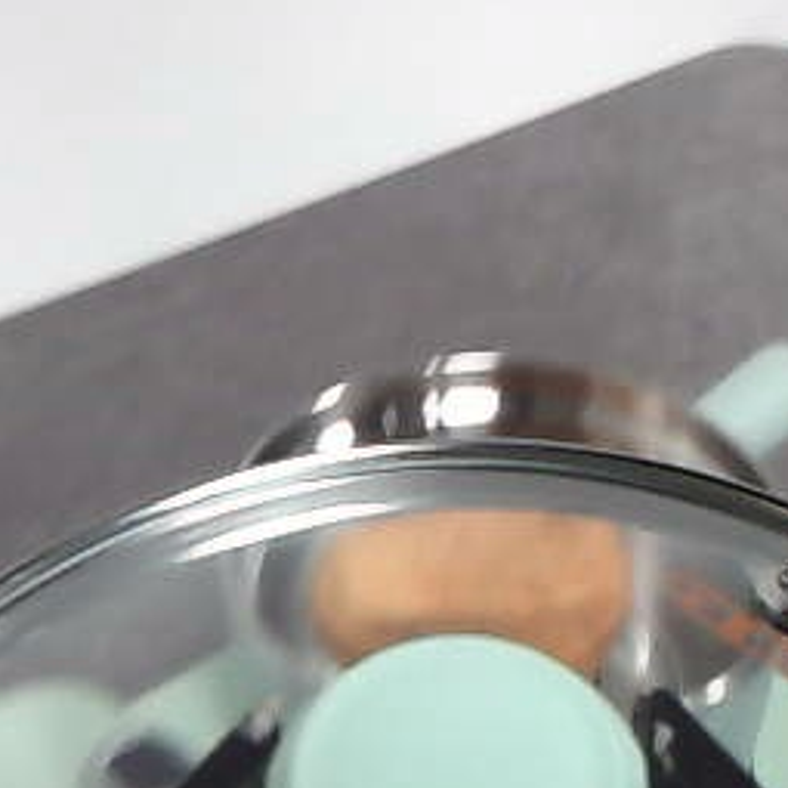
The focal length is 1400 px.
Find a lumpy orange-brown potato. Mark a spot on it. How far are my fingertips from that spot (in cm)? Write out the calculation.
Where the fingertips would meet: pixel (470, 749), depth: about 12.3 cm
Lumpy orange-brown potato: pixel (536, 579), depth: about 18.7 cm
Ahead = object depth - fingertip depth = 18.7 - 12.3 = 6.4 cm
Right of the fingertips: about 0.9 cm
Down from the fingertips: about -0.7 cm
Total distance = sqrt(ahead^2 + right^2 + down^2) = sqrt(6.4^2 + 0.9^2 + (-0.7)^2) = 6.5 cm
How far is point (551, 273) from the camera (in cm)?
77.0
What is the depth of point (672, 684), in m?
0.182
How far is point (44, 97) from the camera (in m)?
0.691
